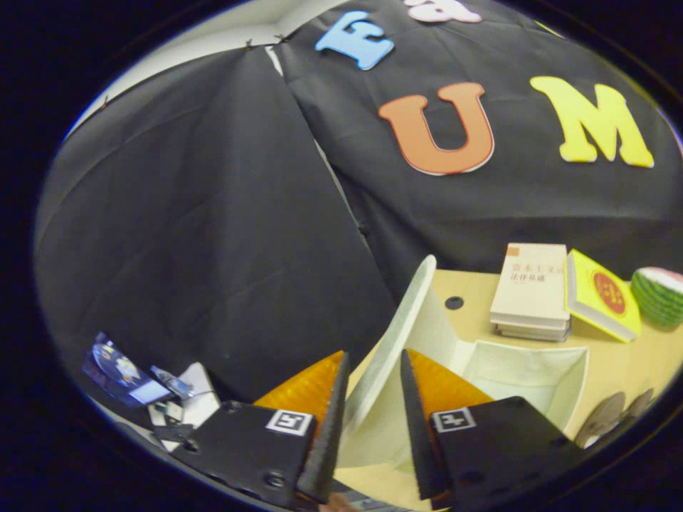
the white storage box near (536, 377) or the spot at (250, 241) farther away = spot at (250, 241)
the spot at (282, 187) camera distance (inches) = 29.3
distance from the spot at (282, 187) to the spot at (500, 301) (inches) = 29.4
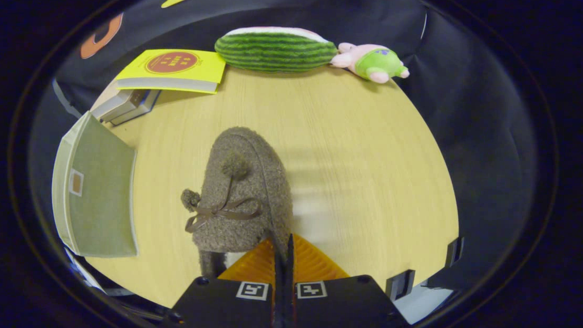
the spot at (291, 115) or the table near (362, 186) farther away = spot at (291, 115)
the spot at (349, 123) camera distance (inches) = 12.3
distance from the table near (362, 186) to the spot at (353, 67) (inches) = 13.3
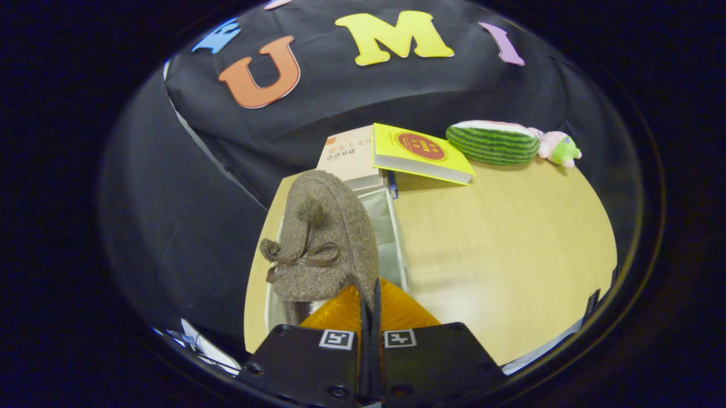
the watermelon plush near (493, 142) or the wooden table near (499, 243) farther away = watermelon plush
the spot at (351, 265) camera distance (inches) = 5.0
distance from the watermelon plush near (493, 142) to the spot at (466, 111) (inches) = 11.1
